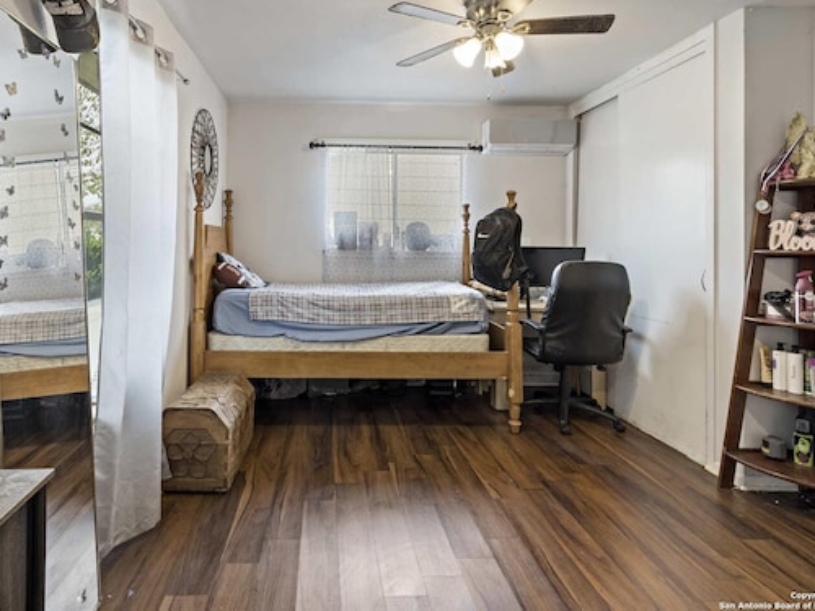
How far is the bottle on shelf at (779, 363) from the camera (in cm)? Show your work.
Opposite edges: (778, 342), (779, 391)
Actual size ~ 23.2 cm
Size in the image = sqrt((779 - 778)**2 + (391 - 342)**2) = 49 px
Focal length ~ 500 px
Distance = focal length * actual size / size in the image = 500 * 23.2 / 49 = 236.7 cm
